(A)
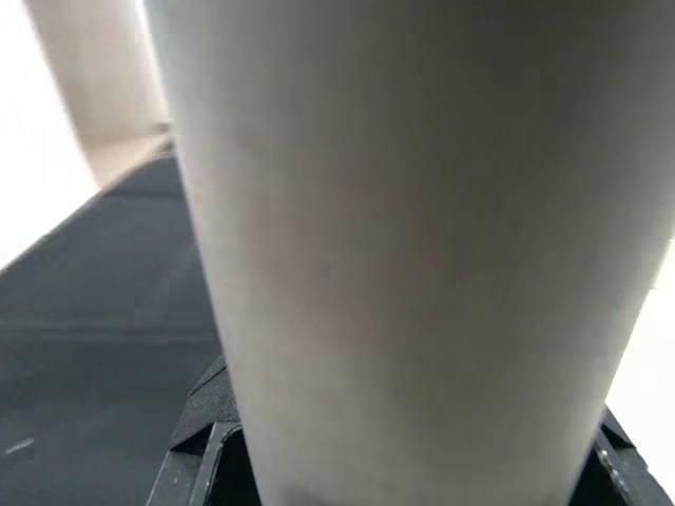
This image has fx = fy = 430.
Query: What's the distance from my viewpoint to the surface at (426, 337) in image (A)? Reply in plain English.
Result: That's 46 millimeters.
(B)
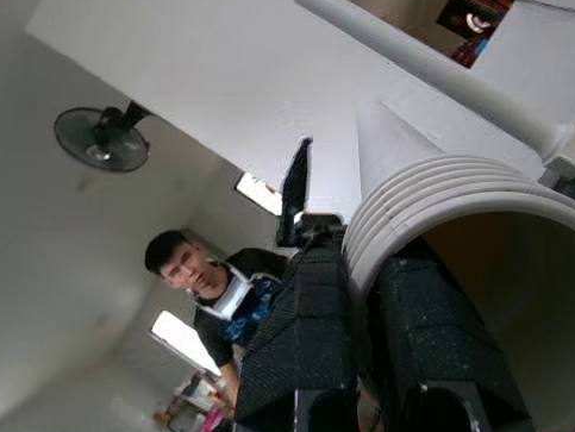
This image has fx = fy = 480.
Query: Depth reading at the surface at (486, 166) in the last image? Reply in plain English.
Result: Maybe 86 millimeters.
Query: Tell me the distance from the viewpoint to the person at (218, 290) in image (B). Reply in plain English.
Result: About 1409 millimeters.
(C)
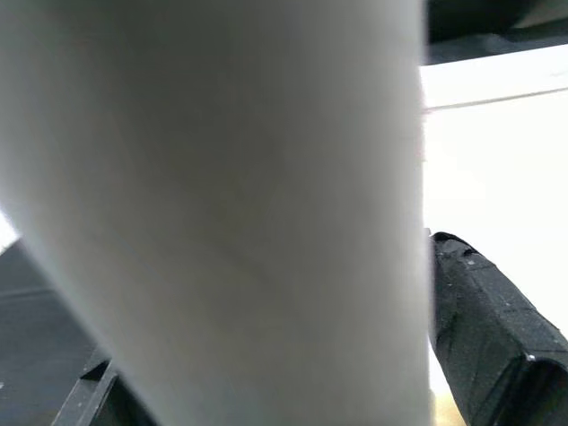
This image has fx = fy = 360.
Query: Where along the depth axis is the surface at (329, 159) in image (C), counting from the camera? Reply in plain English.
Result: That's 37 millimeters.
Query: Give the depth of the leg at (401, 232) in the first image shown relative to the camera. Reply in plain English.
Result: It's 41 millimeters away.
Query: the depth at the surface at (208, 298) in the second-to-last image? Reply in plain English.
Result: Depth: 1416 millimeters.
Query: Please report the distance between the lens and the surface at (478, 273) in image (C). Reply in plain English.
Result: The camera is 64 millimeters from the surface at (478, 273) in image (C).
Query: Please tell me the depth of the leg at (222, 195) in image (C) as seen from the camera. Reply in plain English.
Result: Roughly 36 millimeters from the viewpoint.
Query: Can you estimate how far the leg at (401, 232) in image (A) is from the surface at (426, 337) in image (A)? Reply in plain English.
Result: About 13 millimeters, straight-line.
